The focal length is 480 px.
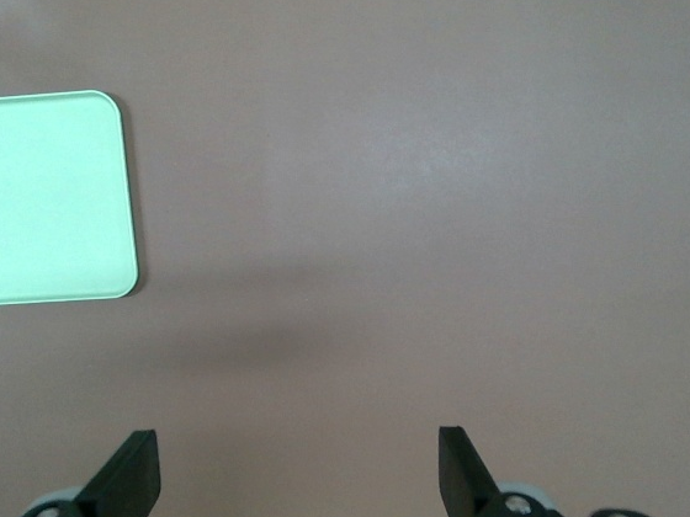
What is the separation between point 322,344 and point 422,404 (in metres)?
0.156

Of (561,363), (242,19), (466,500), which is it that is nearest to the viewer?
(466,500)

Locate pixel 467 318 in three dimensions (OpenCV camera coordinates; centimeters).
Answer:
(15.9, 7.8, 62.4)

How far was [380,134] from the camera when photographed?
598 mm

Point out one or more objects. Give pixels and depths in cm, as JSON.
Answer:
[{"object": "tray", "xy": [20, 197], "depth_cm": 60.3}]

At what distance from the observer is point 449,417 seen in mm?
639

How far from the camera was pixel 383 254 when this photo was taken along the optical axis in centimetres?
61.5

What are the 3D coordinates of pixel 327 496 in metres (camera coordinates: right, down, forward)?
(-0.025, 0.330, 0.653)

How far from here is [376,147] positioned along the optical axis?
60.0cm

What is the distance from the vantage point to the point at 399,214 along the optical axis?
23.99 inches

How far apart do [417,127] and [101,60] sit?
1.331 ft

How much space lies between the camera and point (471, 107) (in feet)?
1.949

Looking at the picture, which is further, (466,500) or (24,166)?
(24,166)

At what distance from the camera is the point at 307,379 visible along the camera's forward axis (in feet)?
2.082

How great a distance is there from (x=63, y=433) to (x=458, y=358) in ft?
1.815

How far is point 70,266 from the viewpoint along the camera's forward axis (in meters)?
0.615

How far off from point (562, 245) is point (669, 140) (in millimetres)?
180

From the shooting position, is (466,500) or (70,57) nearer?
(466,500)
